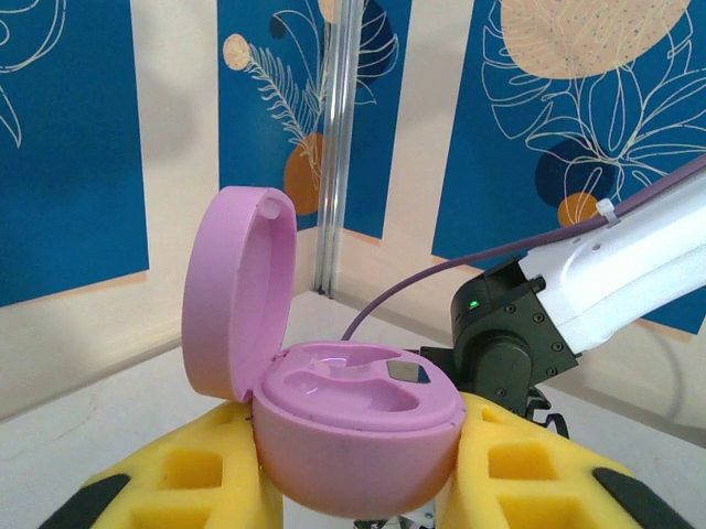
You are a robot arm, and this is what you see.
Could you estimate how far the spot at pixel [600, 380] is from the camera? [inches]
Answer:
27.2in
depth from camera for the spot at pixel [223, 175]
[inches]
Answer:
27.2in
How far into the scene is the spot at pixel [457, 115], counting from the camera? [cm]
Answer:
73.4cm
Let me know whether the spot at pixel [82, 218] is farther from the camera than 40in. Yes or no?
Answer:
No
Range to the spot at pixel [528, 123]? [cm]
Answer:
67.2cm
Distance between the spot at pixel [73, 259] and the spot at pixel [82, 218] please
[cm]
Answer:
5.3cm
